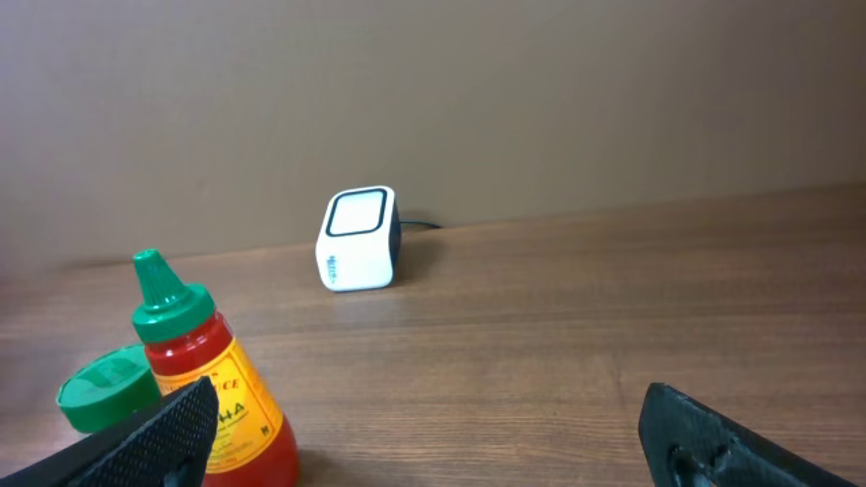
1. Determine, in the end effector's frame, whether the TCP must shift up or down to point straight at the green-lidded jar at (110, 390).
down
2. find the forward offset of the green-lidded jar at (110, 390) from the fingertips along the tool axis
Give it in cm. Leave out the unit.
15.2
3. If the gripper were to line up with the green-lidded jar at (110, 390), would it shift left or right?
left
